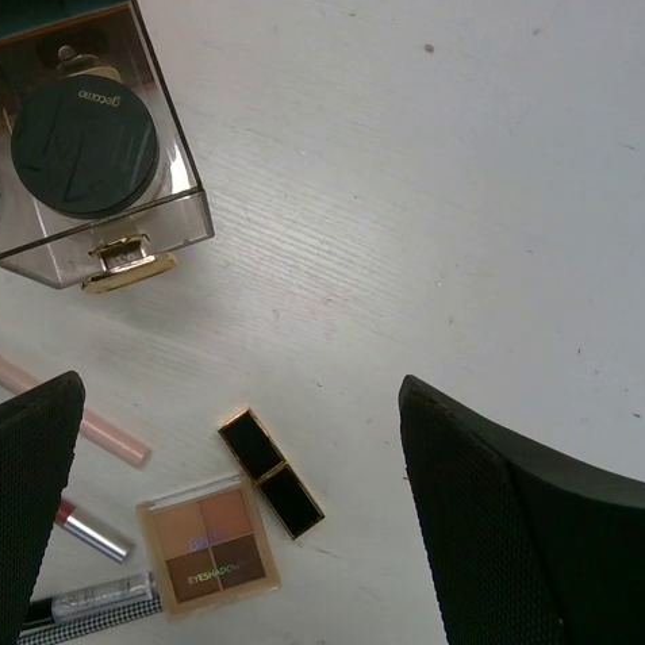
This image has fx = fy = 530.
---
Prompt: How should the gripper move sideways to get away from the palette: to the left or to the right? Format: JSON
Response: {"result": "right"}

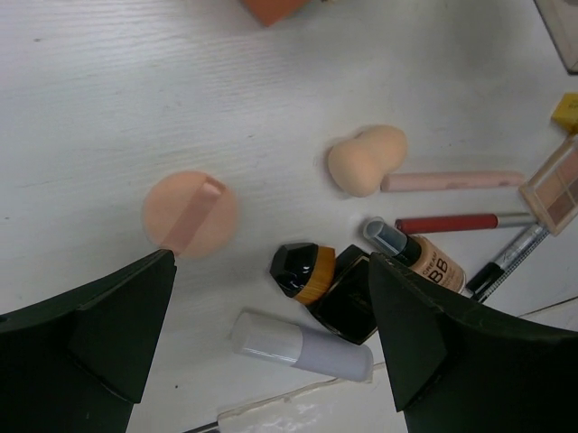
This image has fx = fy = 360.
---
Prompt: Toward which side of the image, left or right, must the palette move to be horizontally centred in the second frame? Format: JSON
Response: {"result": "left"}

